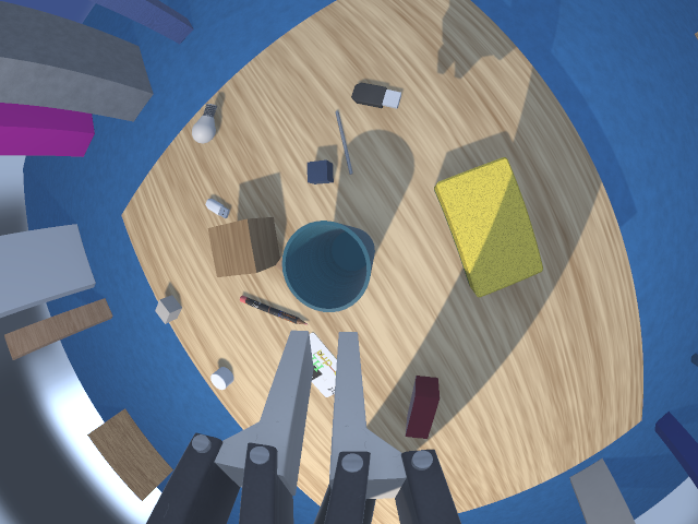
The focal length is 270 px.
Input: What is the depth value of the sponge at <490, 226> in cm?
Output: It's roughly 22.2cm from the lens.
Input: hey which is further back, the block at <244, 247> or the pen at <272, 310>
Output: It's the pen.
Input: Tell me which of the card at <323, 367> and the cube at <320, 171> sits nearer to the lens.
Output: Closer: the cube
Input: Find the depth of the surface at <413, 155>. Give it in cm.
Output: 26.4cm or so.
Input: What distance is the cup at <328, 264> from the camera at in cm?
Output: Estimated at 28.4cm.
Input: What's the distance from my viewpoint to the surface at <562, 54> in cm?
Output: The camera is 66.8cm from the surface at <562, 54>.
Input: Please give distance of the surface at <216, 408> from the surface at <413, 155>. Give it in cm.
Output: I get 179.7cm.
